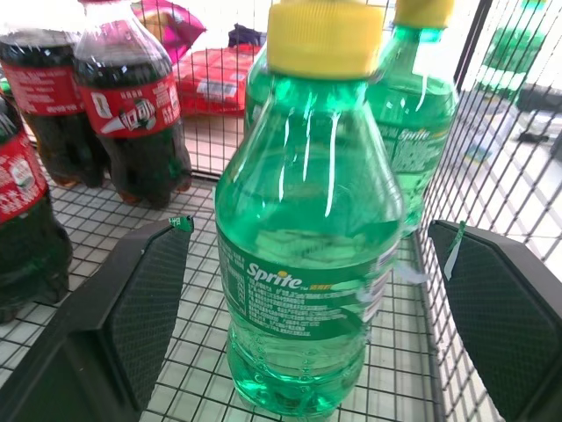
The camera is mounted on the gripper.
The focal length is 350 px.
| the green soda bottle at pixel [307, 237] depth (metres) | 0.095 |
| camera-to-spot at pixel [54, 256] distance (metres) | 0.194 |
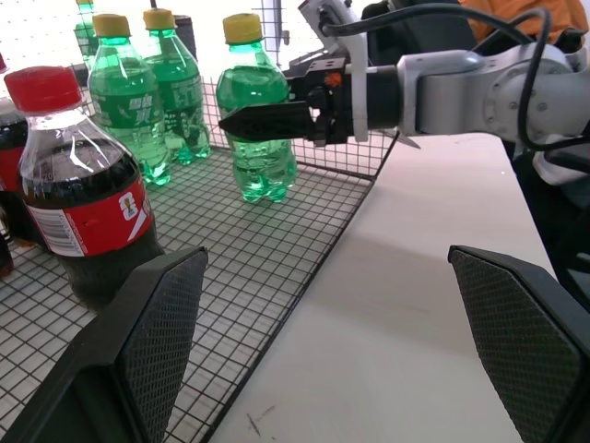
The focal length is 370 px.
| the spot at pixel [523, 93] depth (metres) | 0.228 |
| camera-to-spot at pixel [264, 385] distance (metres) | 0.213 |
